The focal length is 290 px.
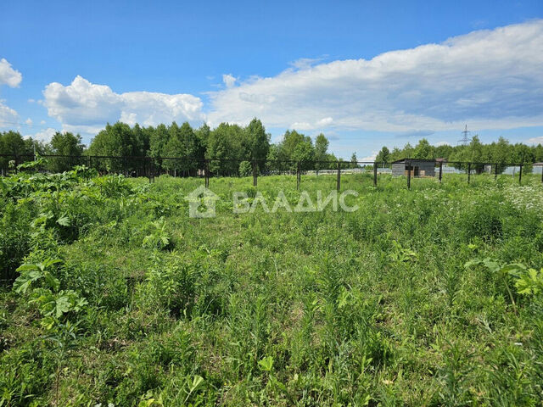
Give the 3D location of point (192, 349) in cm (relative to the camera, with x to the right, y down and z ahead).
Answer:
(-81, 149, 293)

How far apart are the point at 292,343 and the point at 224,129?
67.2 metres

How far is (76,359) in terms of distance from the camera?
290 cm

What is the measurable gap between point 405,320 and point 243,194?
8474 millimetres

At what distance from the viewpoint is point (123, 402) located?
2.46 m

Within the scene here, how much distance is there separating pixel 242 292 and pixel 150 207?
17.4ft

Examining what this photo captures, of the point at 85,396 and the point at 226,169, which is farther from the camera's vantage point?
the point at 226,169

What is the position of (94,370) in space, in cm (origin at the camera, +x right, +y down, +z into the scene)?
(-171, 161, 278)

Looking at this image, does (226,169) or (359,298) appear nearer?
(359,298)

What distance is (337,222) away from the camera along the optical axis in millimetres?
7945

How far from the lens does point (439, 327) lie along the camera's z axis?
11.3 feet

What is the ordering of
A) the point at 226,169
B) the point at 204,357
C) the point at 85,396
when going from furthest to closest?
1. the point at 226,169
2. the point at 204,357
3. the point at 85,396

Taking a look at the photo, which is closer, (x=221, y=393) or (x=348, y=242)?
(x=221, y=393)

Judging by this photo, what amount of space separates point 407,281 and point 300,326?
191cm

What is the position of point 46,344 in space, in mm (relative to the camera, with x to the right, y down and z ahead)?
(-2396, 1503, 3066)

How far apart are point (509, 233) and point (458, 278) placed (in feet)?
7.88

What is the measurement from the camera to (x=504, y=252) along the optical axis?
451 centimetres

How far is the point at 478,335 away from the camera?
10.9 feet

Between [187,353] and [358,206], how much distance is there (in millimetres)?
8124

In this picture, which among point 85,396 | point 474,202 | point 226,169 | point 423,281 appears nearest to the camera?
point 85,396

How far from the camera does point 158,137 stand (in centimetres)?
6097

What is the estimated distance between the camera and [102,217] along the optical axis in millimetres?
6984

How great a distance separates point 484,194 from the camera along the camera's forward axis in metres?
11.3
